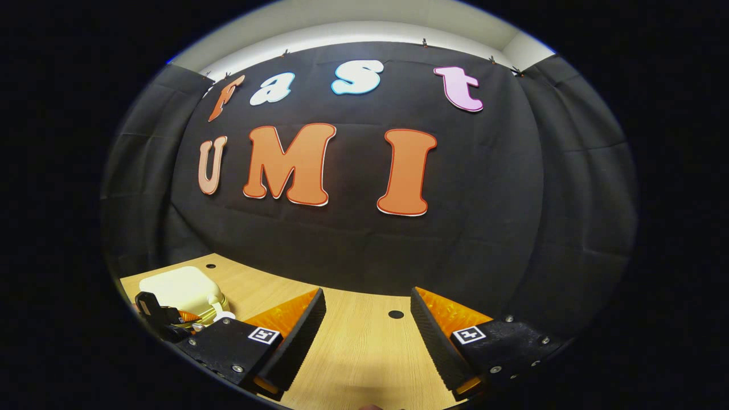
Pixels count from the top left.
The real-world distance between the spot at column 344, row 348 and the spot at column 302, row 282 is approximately 408 mm.
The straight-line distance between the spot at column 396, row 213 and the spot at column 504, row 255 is 488 mm.
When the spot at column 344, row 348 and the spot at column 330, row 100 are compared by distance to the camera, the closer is the spot at column 344, row 348.
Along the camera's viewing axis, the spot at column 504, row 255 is 557 mm out.
